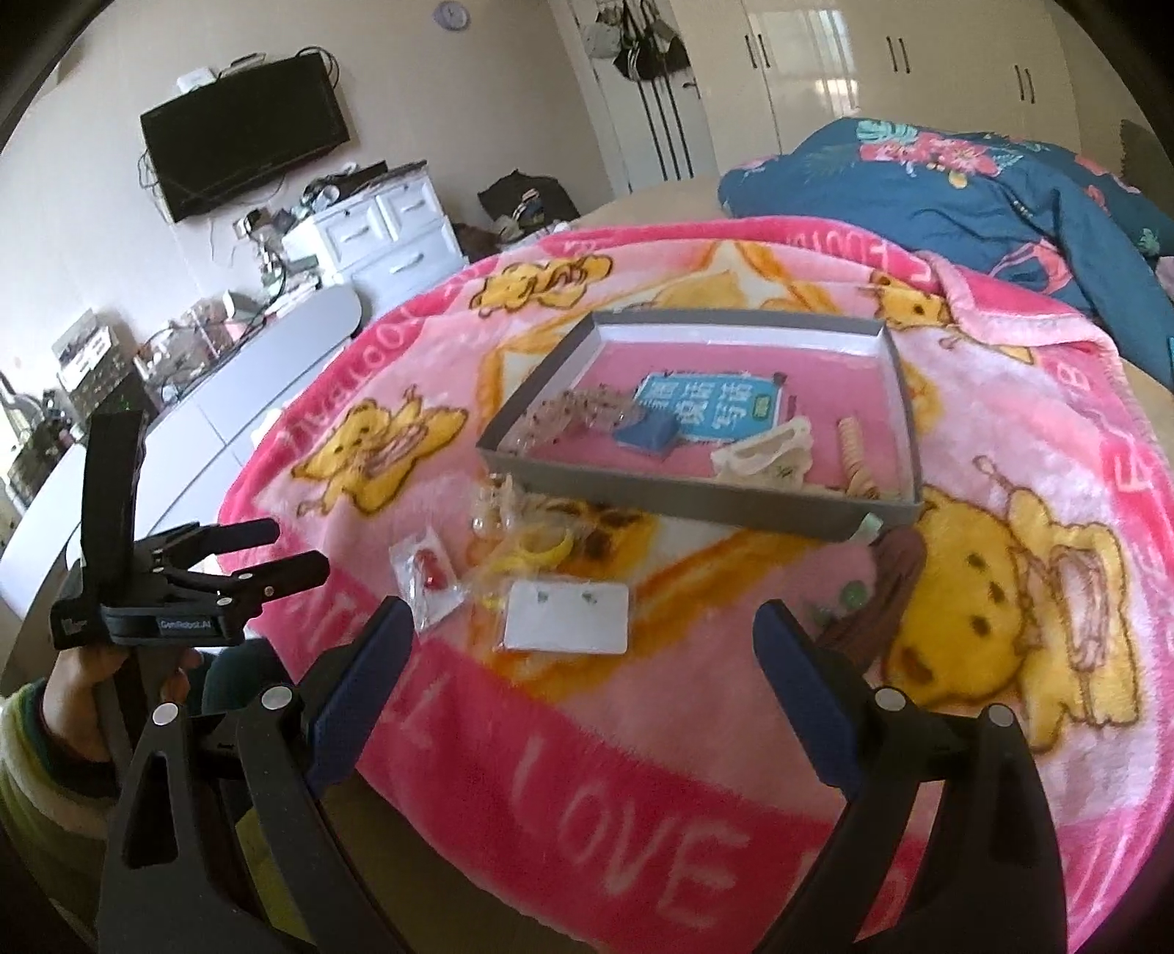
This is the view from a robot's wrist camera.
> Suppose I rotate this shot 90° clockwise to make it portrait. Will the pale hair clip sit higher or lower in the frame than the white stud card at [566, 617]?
lower
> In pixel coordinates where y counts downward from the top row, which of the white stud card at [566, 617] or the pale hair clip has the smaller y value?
the pale hair clip
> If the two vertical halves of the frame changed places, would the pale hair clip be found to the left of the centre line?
yes
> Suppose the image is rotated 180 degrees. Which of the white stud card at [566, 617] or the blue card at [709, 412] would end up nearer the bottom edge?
the blue card
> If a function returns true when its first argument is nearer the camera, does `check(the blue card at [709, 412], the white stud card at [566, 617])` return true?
no
